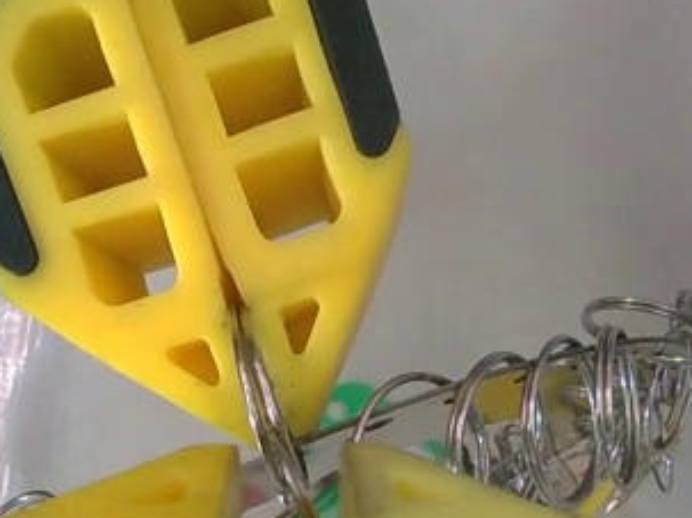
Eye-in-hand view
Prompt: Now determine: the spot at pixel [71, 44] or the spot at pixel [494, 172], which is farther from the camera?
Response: the spot at pixel [494, 172]

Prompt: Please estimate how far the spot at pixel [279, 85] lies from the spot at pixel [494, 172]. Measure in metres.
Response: roughly 0.192 m

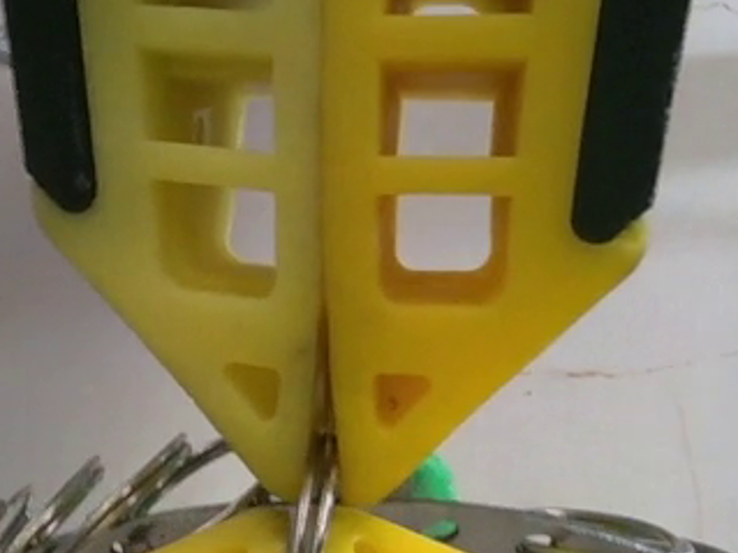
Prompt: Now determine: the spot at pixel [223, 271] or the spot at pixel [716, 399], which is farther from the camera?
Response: the spot at pixel [716, 399]

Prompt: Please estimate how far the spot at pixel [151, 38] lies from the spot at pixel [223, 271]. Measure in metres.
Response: roughly 0.023 m

